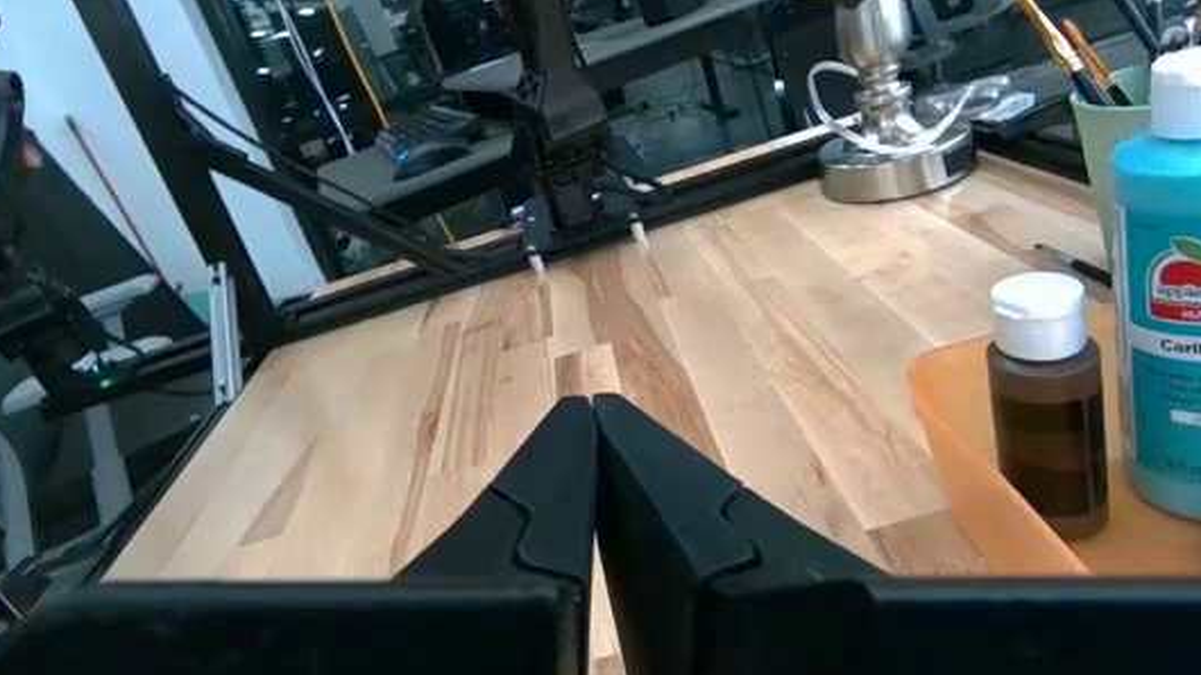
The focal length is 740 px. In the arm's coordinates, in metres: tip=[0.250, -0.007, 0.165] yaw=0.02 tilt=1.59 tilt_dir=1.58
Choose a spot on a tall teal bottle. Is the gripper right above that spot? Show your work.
Tall teal bottle: at (1179, 166)
Where the gripper would land: below the picture
Gap right in the picture ≈ 0.177 m
Gap up in the picture ≈ 0.121 m
Picture right, in the arm's axes = (cos(yaw), sin(yaw)) = (cos(0.02), sin(0.02)) = (1.000, 0.020)
Picture up, in the arm's axes = (-sin(yaw), cos(yaw)) = (-0.020, 1.000)
Move = gap right · picture right + gap up · picture up = 0.177 · (1.000, 0.020) + 0.121 · (-0.020, 1.000) = (0.175, 0.125) m
New position = tip + move = (0.250, -0.007) + (0.175, 0.125) = (0.425, 0.118) m
Length of the move = √(0.175² + 0.125²) = 0.215 m
Lined up (within 0.02 m)? 0.215 ≥ 0.02, so no
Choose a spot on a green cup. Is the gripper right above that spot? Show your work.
Green cup: at (1109, 125)
Where the gripper would land: below the picture
Gap right in the picture ≈ 0.264 m
Gap up in the picture ≈ 0.274 m
Picture right, in the arm's axes = (cos(yaw), sin(yaw)) = (cos(0.02), sin(0.02)) = (1.000, 0.020)
Picture up, in the arm's axes = (-sin(yaw), cos(yaw)) = (-0.020, 1.000)
Move = gap right · picture right + gap up · picture up = 0.264 · (1.000, 0.020) + 0.274 · (-0.020, 1.000) = (0.259, 0.279) m
New position = tip + move = (0.250, -0.007) + (0.259, 0.279) = (0.509, 0.272) m
Length of the move = √(0.259² + 0.279²) = 0.381 m
Lined up (within 0.02 m)? 0.381 ≥ 0.02, so no
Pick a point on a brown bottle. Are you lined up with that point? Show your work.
Brown bottle: at (1043, 354)
Where the gripper would land: below the picture
Gap right in the picture ≈ 0.138 m
Gap up in the picture ≈ 0.129 m
Picture right, in the arm's axes = (cos(yaw), sin(yaw)) = (cos(0.02), sin(0.02)) = (1.000, 0.020)
Picture up, in the arm's axes = (-sin(yaw), cos(yaw)) = (-0.020, 1.000)
Move = gap right · picture right + gap up · picture up = 0.138 · (1.000, 0.020) + 0.129 · (-0.020, 1.000) = (0.135, 0.132) m
New position = tip + move = (0.250, -0.007) + (0.135, 0.132) = (0.385, 0.125) m
Length of the move = √(0.135² + 0.132²) = 0.189 m
Lined up (within 0.02 m)? 0.189 ≥ 0.02, so no
